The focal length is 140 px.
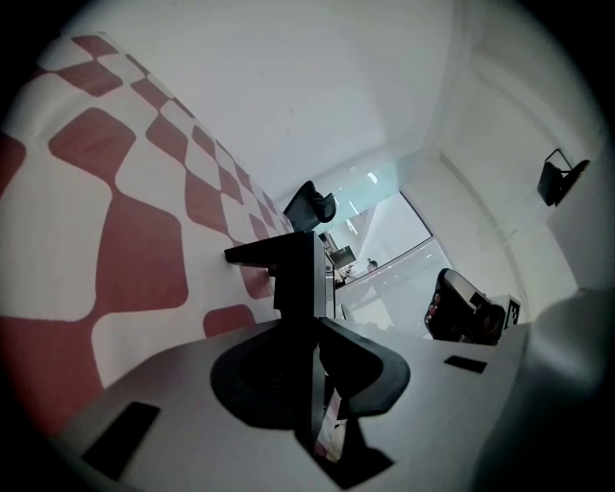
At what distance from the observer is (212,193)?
17.9 cm

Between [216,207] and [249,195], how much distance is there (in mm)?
162

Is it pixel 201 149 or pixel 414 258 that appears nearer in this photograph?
pixel 201 149

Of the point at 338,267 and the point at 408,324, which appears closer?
the point at 408,324

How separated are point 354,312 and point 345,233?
159.5 centimetres

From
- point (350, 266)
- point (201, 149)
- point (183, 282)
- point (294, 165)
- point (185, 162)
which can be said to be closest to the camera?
point (183, 282)

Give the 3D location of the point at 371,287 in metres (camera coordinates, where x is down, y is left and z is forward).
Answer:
(0.576, -0.925, 1.987)

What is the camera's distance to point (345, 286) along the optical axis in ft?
6.881

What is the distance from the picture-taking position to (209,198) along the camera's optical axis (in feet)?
0.543

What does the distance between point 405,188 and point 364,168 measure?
1.139 m

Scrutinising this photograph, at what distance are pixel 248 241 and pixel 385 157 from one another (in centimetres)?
174.2

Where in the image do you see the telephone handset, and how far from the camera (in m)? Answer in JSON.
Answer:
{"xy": [296, 273], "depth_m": 0.108}

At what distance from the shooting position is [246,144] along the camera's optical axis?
751mm

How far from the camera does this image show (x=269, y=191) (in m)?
1.186

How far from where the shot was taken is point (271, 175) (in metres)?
1.047

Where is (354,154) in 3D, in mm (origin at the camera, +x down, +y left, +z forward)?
(-861, -418, 1154)

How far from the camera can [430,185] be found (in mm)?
1800

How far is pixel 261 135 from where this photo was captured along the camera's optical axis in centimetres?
74.3

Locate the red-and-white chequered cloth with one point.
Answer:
(134, 240)
